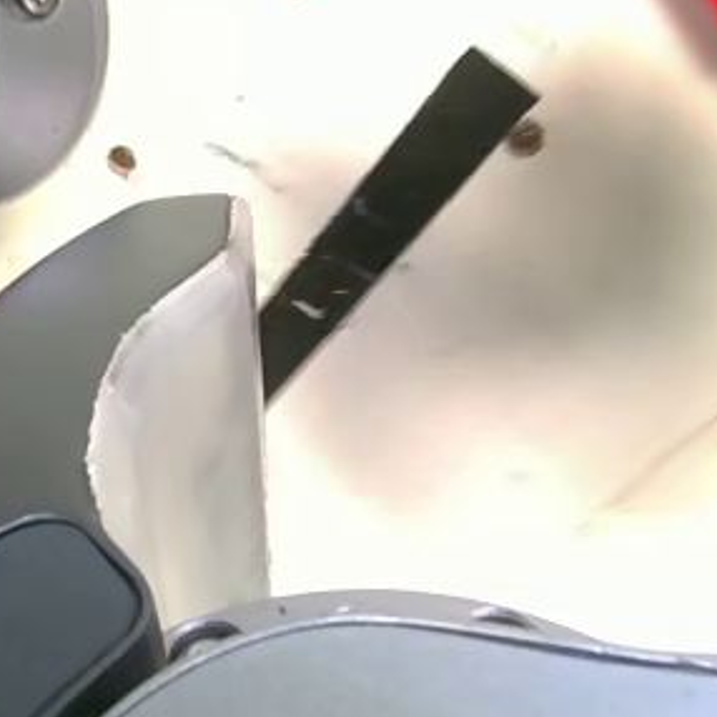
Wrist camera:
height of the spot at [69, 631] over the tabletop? 18.1 cm
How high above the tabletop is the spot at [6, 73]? 2.1 cm
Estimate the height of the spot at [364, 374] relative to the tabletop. 0.0 cm
